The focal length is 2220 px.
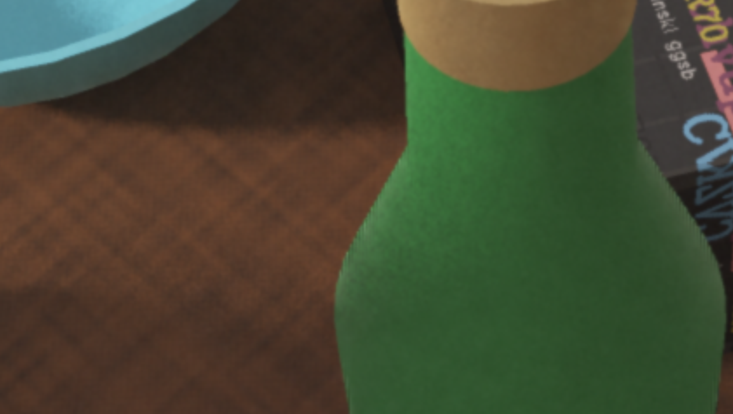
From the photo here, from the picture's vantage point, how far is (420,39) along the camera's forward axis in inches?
10.87

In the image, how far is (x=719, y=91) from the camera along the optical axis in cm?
44.0

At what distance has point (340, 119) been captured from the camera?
1.768ft

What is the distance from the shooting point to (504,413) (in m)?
0.322
